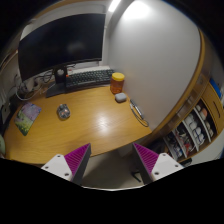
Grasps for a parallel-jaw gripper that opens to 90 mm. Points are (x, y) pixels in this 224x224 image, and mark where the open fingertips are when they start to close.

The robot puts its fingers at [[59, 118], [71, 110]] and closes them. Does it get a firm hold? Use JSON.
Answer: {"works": true}

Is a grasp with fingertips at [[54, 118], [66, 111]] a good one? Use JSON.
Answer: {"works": false, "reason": "finger_hits_object"}

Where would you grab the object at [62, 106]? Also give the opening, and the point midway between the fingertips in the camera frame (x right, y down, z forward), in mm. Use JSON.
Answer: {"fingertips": [[57, 115], [70, 108]], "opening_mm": 80, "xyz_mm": [-249, 3, 406]}

